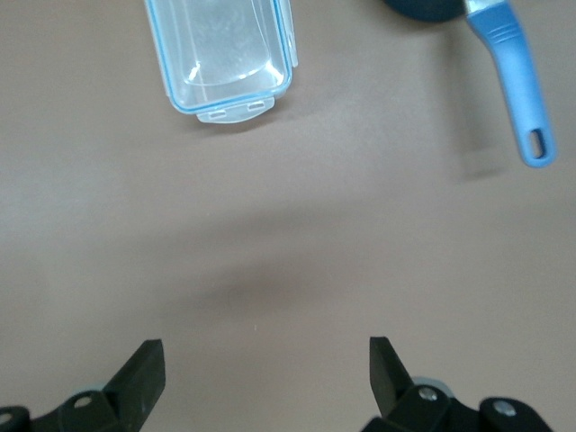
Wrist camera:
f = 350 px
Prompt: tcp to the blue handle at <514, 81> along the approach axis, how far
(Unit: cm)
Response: The forward offset of the blue handle at <514, 81> from the gripper's fingertips along the tool axis is 16 centimetres.

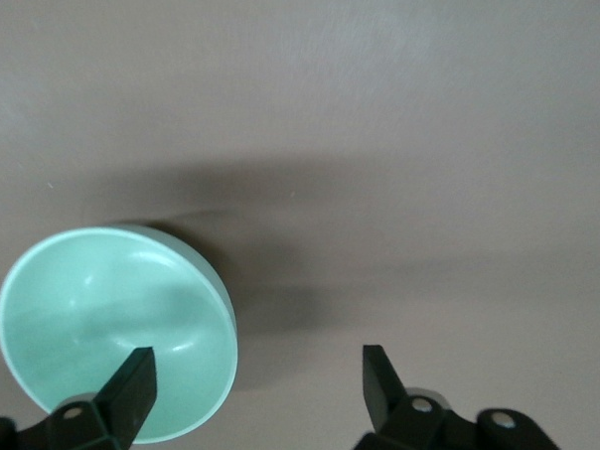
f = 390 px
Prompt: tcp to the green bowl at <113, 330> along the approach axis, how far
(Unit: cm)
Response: The forward offset of the green bowl at <113, 330> from the gripper's fingertips along the tool axis is 9 centimetres.

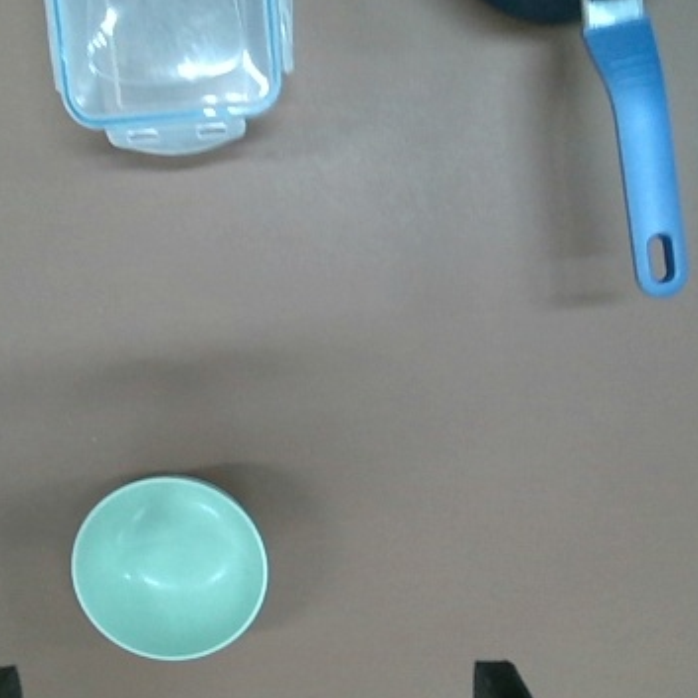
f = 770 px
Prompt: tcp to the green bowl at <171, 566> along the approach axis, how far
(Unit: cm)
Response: The forward offset of the green bowl at <171, 566> from the gripper's fingertips along the tool axis is 40 centimetres.

